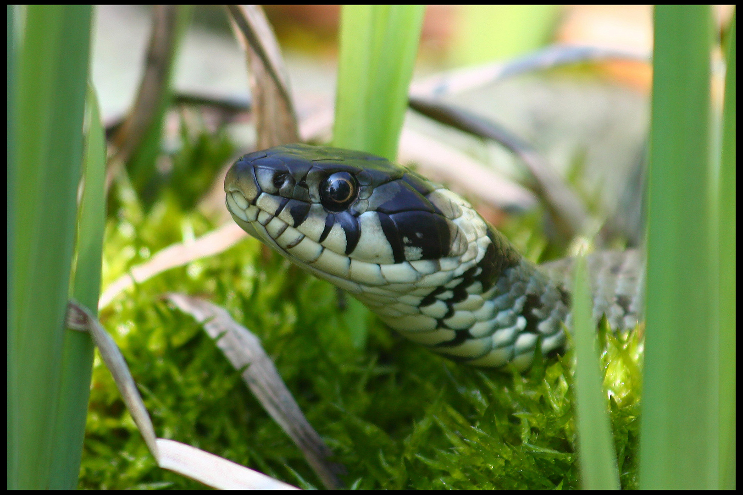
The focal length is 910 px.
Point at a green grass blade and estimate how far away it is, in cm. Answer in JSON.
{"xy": [729, 277], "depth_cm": 10.9}
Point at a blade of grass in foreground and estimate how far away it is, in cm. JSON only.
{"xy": [680, 261], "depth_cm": 10.1}
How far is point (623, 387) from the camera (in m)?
0.146
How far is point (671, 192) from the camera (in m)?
0.100
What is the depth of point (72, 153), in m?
0.110
